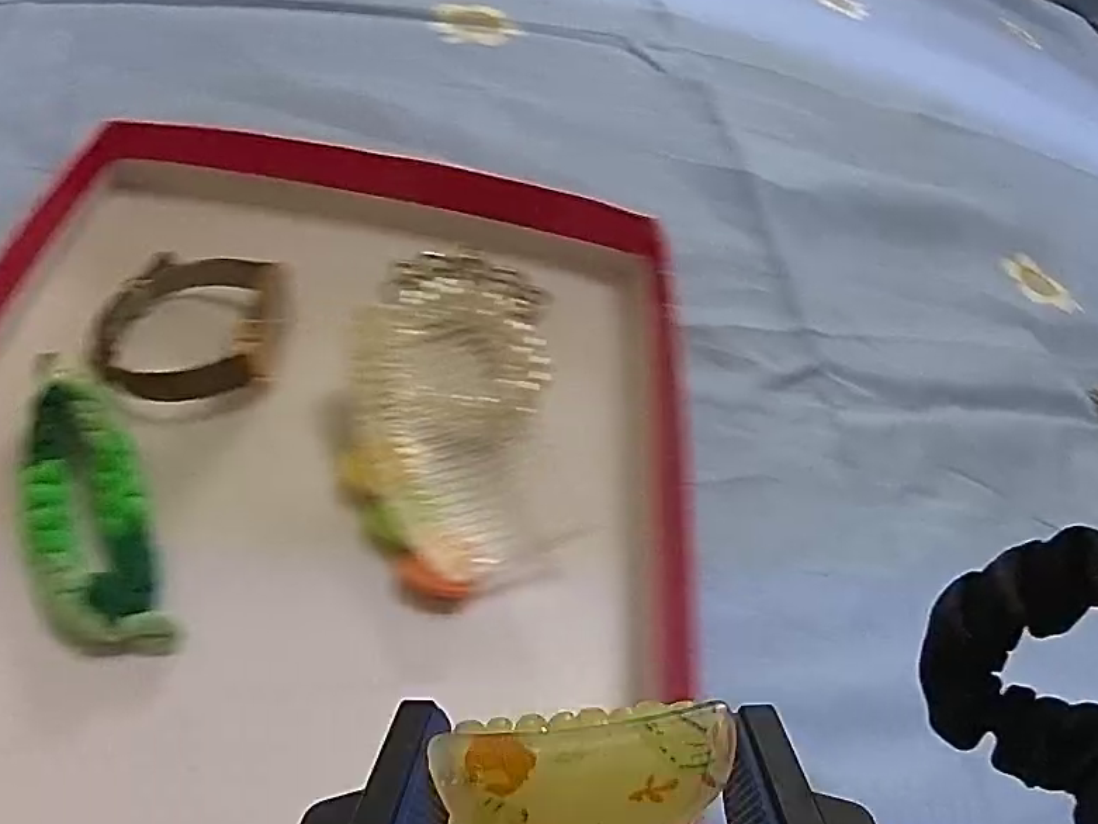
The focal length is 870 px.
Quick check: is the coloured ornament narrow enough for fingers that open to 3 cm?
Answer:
No.
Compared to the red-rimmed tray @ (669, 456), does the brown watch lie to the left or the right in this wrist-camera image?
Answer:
Left.
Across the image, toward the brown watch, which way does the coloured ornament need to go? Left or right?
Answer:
Left.
